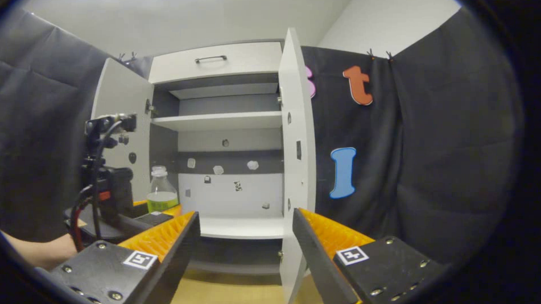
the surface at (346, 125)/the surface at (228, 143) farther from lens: the surface at (346, 125)
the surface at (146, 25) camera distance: 1.239 m
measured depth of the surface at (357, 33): 1.311 m
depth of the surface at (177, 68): 0.529 m
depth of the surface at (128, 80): 0.366 m
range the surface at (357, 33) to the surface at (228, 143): 1.763 m
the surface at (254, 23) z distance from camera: 1.671 m
